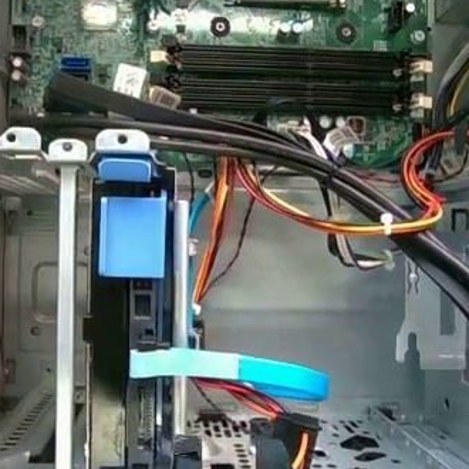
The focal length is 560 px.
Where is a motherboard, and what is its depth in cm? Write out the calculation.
Location: (233, 4)
Edge pixels: (13, 29), (427, 29)
Size in the image = 427 - 13 = 414 px
Physical size: about 24.3 cm
Depth = focal length * physical size / size in the image = 560 * 24.3 / 414 = 32.9 cm
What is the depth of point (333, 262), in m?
0.349
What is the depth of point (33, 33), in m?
0.321
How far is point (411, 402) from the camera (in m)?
0.345
